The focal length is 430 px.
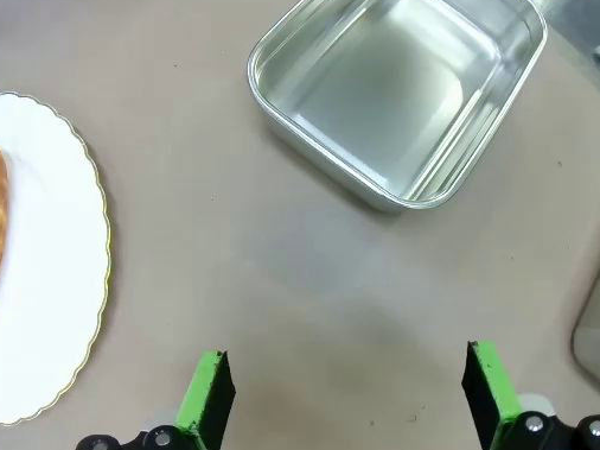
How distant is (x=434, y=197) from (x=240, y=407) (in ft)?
0.530

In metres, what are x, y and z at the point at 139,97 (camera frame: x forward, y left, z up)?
(0.259, 0.106, 0.083)

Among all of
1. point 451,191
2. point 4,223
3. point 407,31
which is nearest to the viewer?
point 451,191

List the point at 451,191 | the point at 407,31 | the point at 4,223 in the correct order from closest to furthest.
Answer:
the point at 451,191 → the point at 4,223 → the point at 407,31

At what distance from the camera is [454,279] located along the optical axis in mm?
256

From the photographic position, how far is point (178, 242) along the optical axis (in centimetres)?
24.7

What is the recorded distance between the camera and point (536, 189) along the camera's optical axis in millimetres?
270

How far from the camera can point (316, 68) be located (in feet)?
0.884

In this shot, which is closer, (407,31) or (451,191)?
(451,191)

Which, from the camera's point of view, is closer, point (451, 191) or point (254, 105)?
point (451, 191)

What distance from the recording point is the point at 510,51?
0.259 meters

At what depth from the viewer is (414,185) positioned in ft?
0.850

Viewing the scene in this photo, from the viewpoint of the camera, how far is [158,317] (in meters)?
0.239

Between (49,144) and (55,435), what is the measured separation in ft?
0.610

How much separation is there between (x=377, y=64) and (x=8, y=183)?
0.260 metres

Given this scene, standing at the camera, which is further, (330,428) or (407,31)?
(407,31)

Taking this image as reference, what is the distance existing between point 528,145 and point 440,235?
101 millimetres

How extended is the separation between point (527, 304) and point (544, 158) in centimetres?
10.8

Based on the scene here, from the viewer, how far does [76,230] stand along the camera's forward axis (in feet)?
0.755

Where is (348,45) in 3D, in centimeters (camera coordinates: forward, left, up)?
(27.4, -3.2, 12.3)

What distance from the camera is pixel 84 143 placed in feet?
0.785

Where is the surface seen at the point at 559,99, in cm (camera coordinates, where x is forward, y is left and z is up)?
(28.4, -20.2, 10.2)

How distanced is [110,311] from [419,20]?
288 millimetres
